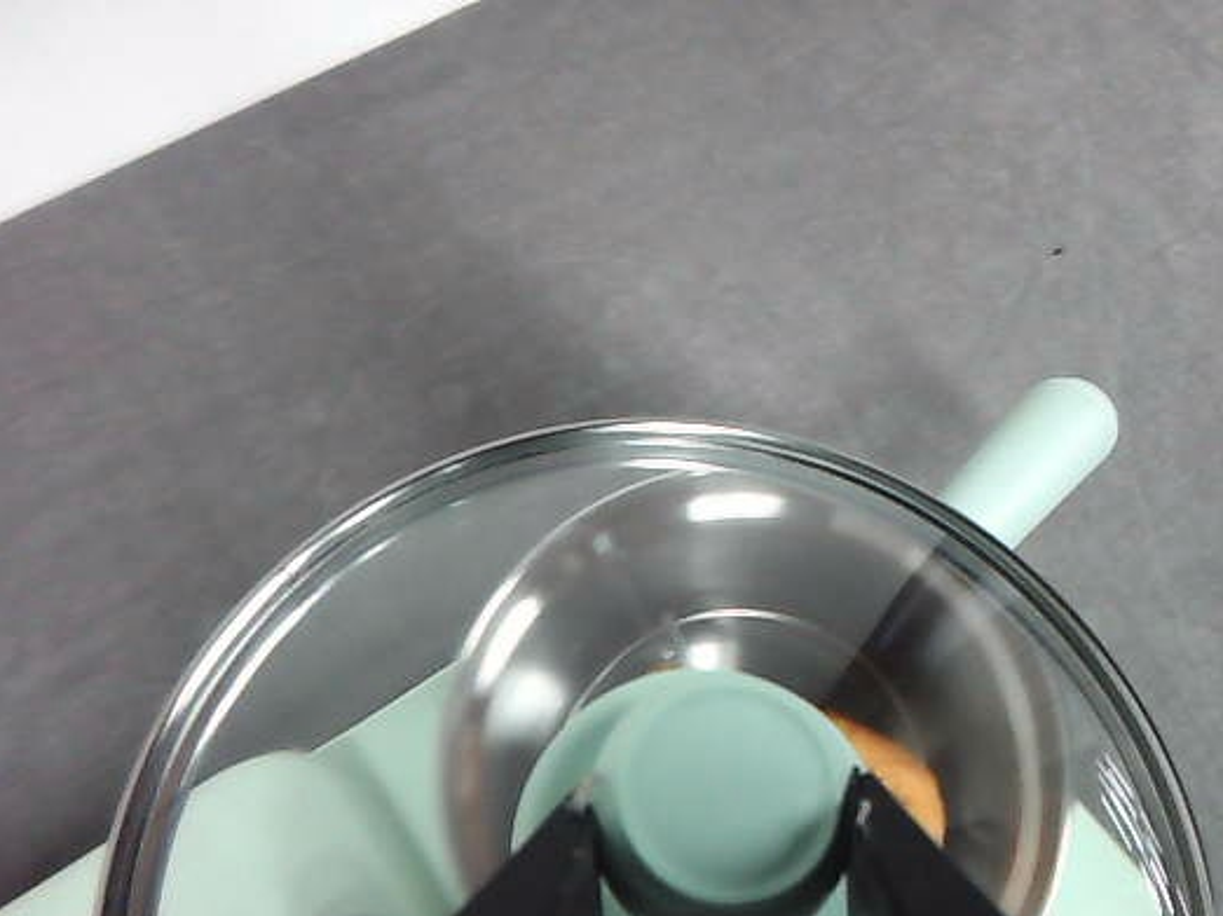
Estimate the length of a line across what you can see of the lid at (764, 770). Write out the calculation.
Physical size ≈ 15.7 cm
Edges: (139, 770), (1170, 770)
Apparent size = 1170 − 139 = 1031 px
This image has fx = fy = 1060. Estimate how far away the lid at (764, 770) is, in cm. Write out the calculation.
Depth = focal length × physical size ÷ apparent size = 1060 × 15.7 ÷ 1031 = 16.1 cm
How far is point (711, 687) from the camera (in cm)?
11.5
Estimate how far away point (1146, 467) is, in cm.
46.2
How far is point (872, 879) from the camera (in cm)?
9.7
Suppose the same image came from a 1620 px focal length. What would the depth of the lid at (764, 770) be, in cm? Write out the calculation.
Depth = focal length × physical size ÷ apparent size = 1620 × 15.7 ÷ 1031 = 24.7 cm
